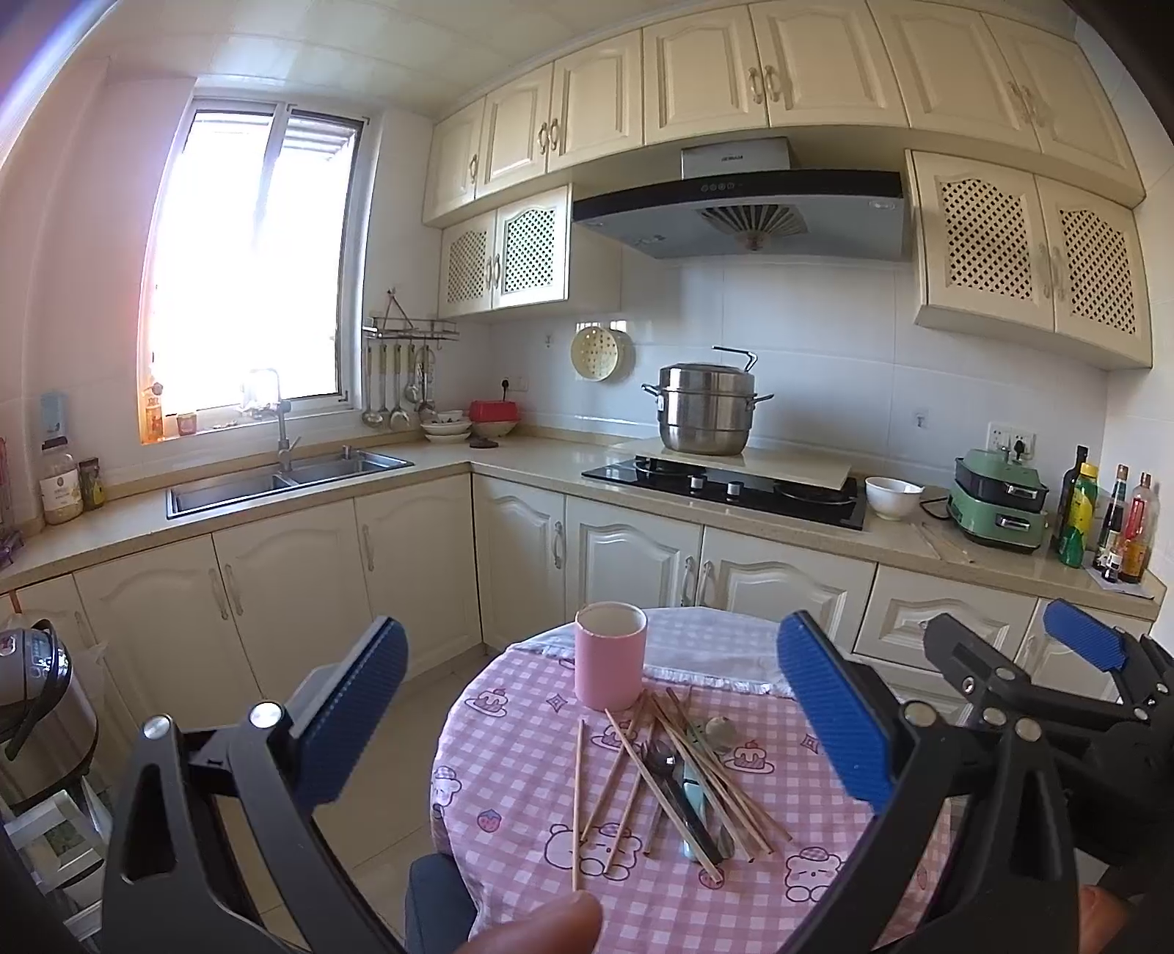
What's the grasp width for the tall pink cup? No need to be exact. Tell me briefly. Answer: Around 8 centimetres, I'd say.
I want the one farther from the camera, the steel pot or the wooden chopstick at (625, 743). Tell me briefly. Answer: The steel pot is further away.
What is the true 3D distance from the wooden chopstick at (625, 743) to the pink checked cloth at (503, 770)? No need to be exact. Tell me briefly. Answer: It comes to 13 centimetres.
